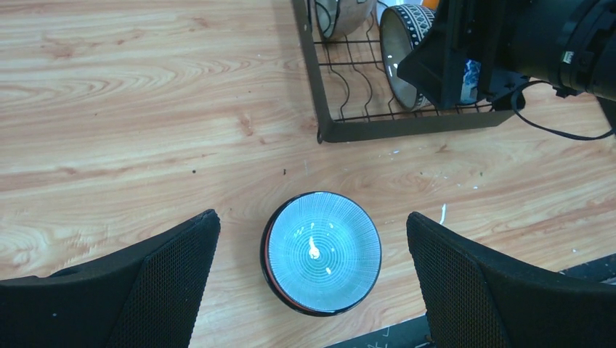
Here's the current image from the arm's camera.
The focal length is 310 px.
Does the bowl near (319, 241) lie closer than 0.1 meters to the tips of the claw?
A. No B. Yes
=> A.
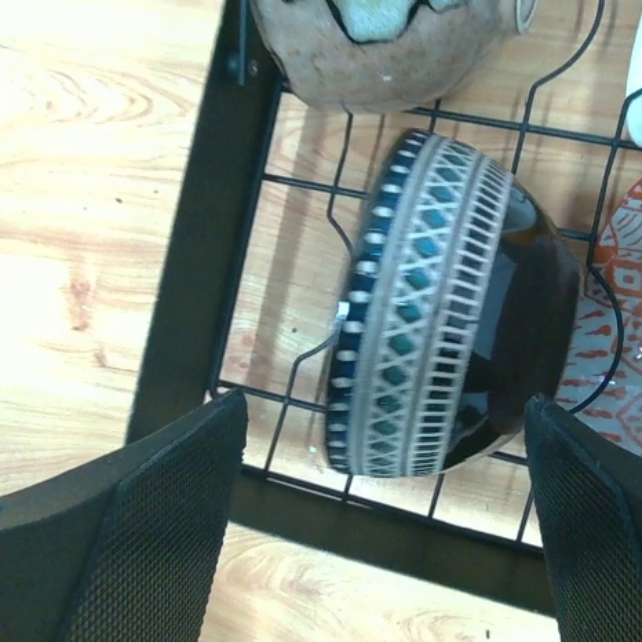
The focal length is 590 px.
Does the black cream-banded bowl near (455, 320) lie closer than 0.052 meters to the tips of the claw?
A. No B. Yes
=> B.
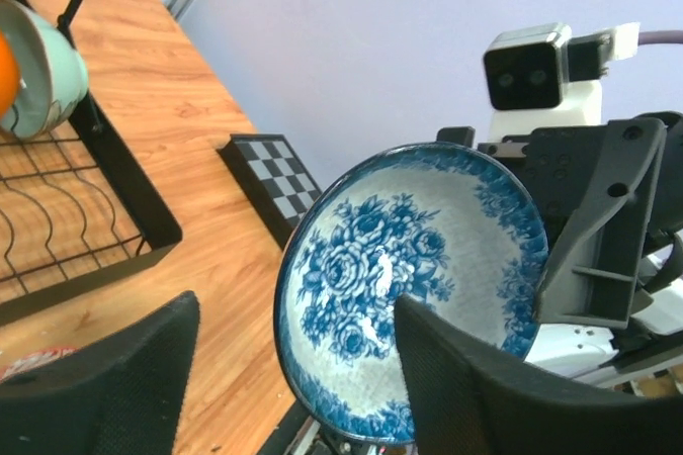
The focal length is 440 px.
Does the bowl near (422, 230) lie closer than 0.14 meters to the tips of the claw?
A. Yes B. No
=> A.
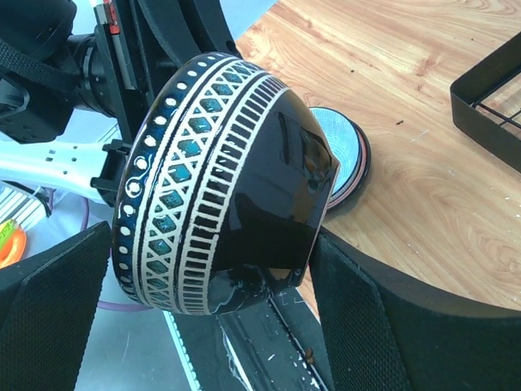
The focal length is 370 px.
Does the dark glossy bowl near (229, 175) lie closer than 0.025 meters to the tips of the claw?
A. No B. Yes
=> A.
